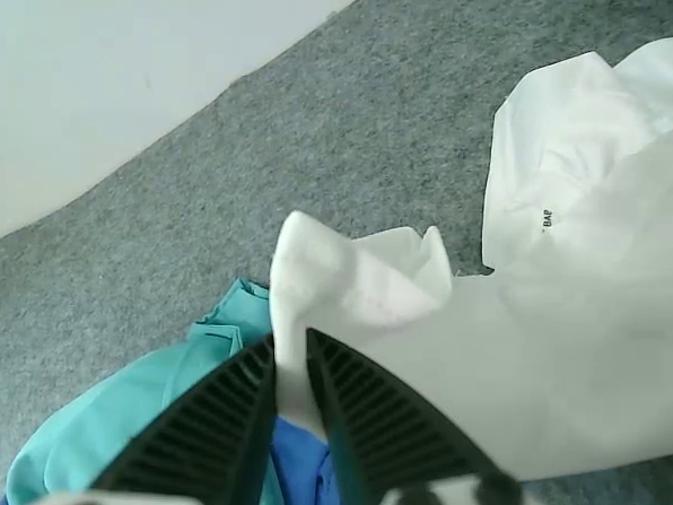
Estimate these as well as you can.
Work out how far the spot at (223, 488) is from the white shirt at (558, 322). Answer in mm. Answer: About 164mm apart.
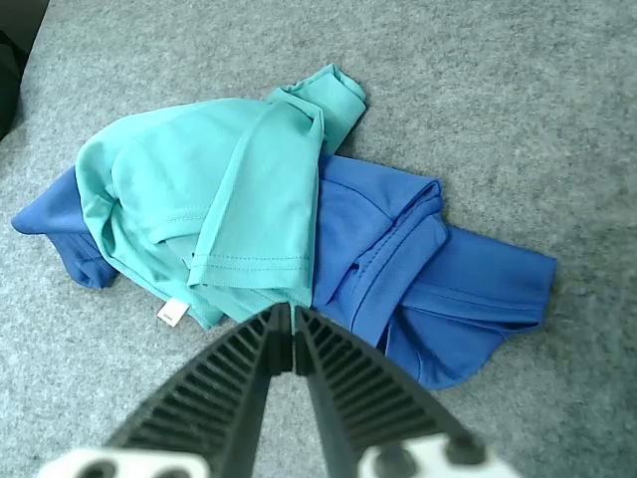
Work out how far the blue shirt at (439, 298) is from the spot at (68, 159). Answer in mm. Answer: About 343mm apart.
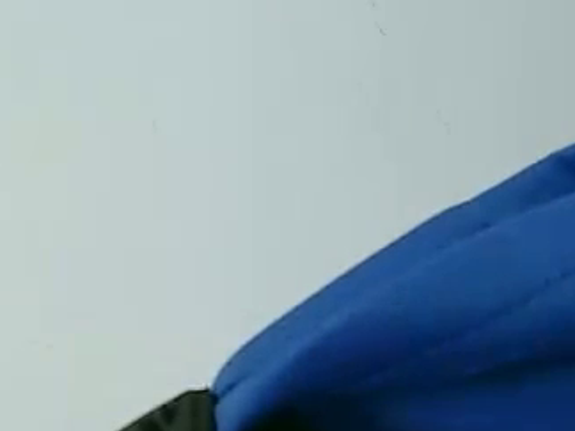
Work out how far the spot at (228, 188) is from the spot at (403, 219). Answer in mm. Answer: About 84mm apart.
